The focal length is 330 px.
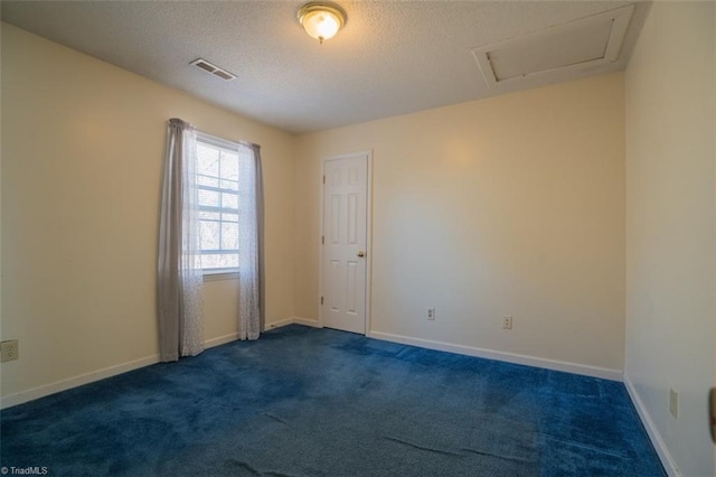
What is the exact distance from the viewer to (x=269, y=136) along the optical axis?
4.26 m

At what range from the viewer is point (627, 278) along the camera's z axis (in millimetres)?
2666

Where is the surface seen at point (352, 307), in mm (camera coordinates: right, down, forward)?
(-62, 847, 4117)

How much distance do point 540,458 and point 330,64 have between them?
9.72 ft

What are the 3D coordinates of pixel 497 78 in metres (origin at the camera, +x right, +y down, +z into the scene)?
(1.22, -1.39, 2.92)

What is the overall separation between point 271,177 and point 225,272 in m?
1.35

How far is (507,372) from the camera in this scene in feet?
9.57

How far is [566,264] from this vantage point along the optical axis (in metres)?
2.93

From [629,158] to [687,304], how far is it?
1.58 metres

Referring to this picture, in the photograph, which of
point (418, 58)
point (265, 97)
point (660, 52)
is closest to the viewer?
point (660, 52)

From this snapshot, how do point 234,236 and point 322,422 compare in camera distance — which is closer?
point 322,422

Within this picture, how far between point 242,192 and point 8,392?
8.07ft

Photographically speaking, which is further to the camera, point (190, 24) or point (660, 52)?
point (190, 24)

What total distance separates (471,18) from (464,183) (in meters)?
1.58

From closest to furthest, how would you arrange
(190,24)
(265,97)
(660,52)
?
1. (660,52)
2. (190,24)
3. (265,97)

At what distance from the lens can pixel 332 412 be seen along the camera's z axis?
220cm

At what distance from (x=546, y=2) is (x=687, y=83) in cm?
92

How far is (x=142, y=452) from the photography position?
5.77 ft

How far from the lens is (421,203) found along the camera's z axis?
366 centimetres

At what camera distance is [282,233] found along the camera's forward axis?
14.7 ft

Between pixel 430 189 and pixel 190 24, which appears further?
pixel 430 189

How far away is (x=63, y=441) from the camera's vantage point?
6.03 ft

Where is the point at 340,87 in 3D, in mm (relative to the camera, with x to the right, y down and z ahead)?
(-161, -1400, 3111)
